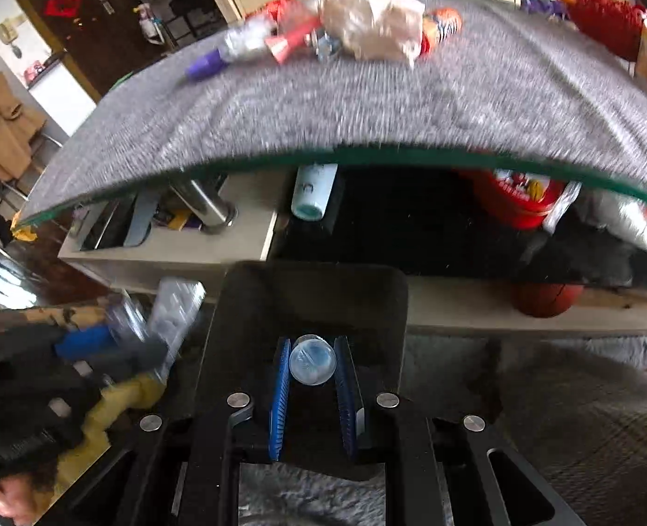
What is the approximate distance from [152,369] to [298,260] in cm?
20.7

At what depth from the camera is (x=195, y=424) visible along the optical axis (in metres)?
0.063

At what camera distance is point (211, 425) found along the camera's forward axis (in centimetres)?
6.1

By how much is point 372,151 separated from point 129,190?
180 mm

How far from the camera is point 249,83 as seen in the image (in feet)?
0.631

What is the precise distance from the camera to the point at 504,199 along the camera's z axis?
246 millimetres

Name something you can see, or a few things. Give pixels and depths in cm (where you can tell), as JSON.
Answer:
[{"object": "purple dish", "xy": [204, 66], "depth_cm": 24.7}, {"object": "small dropper bottle", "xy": [312, 359], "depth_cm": 11.1}, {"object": "crumpled paper bag", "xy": [370, 22]}, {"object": "black bin", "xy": [310, 305], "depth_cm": 26.2}, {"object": "grey-clothed table", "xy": [356, 110], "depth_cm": 13.9}]

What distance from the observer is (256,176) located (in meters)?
0.374

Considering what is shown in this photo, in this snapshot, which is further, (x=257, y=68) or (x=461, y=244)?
(x=461, y=244)

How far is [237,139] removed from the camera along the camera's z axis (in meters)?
0.150

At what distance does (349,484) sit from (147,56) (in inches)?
111.95

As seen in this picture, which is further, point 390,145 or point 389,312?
point 389,312

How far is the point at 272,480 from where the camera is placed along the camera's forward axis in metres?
0.373

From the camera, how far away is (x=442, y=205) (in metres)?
0.300

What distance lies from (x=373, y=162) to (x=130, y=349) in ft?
0.479

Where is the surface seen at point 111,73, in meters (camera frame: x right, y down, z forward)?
(-1.590, -1.503, 1.369)

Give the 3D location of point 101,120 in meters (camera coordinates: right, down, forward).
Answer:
(-0.367, -0.248, 0.329)

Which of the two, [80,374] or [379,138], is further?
[379,138]
